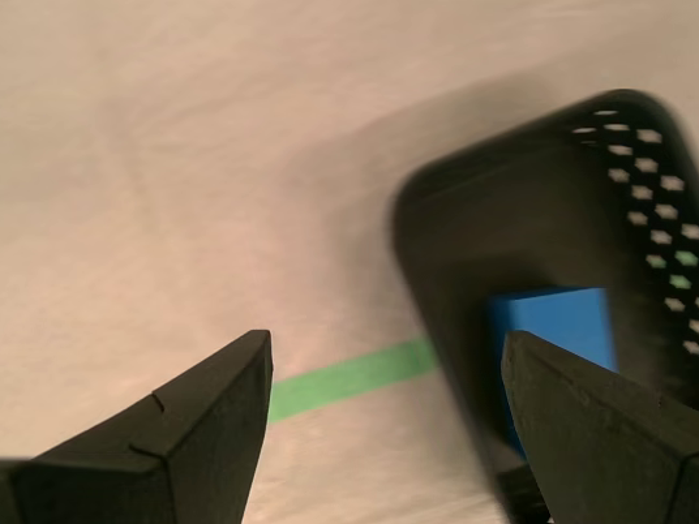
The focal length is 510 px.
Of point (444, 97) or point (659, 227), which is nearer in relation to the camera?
point (659, 227)

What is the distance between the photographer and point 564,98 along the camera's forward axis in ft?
0.92

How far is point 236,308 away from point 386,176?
10.6 centimetres

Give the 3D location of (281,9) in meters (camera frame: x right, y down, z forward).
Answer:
(-0.037, -0.136, 0.275)

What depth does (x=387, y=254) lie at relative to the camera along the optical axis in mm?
273

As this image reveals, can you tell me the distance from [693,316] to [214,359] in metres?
0.26

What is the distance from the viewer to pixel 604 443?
71 millimetres

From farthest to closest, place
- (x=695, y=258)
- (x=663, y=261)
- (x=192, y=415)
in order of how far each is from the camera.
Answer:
(x=663, y=261) > (x=695, y=258) > (x=192, y=415)

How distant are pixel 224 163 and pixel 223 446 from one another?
21.7 cm

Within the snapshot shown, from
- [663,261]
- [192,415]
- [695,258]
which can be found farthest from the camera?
[663,261]

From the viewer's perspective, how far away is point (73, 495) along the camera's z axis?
4.0 cm

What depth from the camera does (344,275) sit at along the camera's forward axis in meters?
0.27

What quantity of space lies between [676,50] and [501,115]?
0.341 ft

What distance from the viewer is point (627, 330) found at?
27.5cm

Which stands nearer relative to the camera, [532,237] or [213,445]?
[213,445]

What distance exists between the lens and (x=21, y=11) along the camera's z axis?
0.884ft

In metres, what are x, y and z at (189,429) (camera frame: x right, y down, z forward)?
(-0.020, 0.021, 0.063)

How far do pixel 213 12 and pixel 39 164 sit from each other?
123 millimetres

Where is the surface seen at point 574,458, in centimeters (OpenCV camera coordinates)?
(3.5, 3.0, 7.9)

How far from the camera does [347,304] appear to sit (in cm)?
27.1

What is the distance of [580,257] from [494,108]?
0.303 ft

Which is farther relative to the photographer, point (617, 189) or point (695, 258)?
point (617, 189)

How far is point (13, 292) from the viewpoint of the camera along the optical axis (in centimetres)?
26.3
